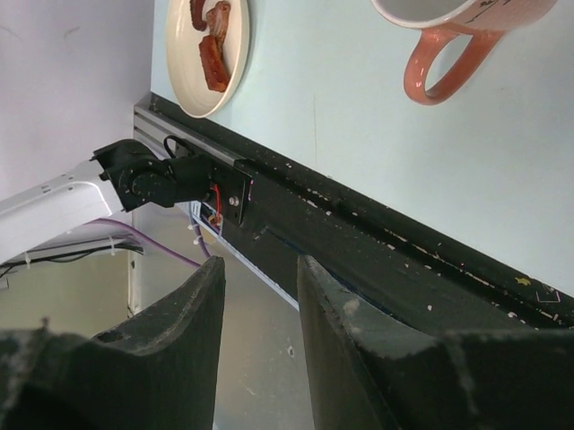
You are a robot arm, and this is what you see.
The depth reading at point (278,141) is 44.2 centimeters.
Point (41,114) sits 65.2 centimeters from the camera.
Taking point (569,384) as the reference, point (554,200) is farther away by 21.7 centimeters.
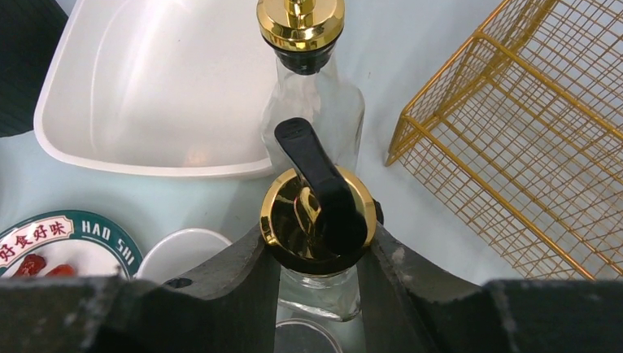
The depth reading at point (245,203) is 38.3 centimeters.
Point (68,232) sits 36.9 centimeters from the camera.
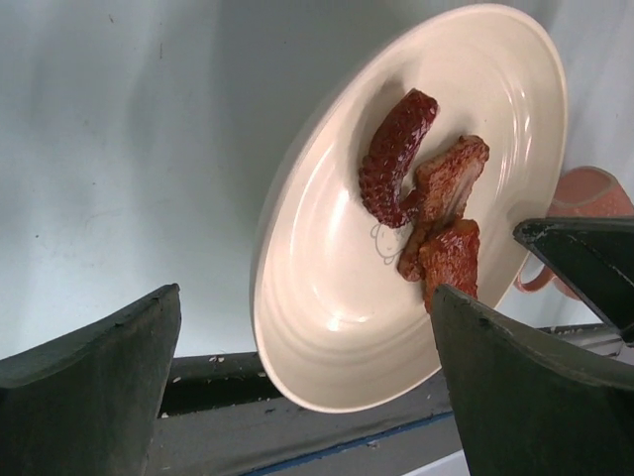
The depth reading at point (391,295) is 23.6 centimeters.
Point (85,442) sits 8.4 centimeters from the camera.
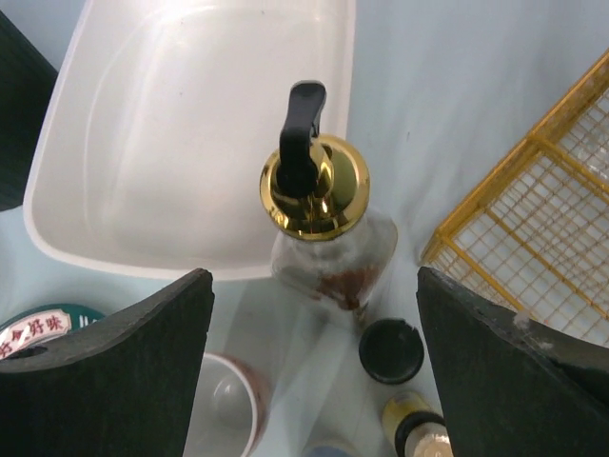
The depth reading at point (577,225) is 35.5 centimeters.
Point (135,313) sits 10.0 centimeters from the camera.
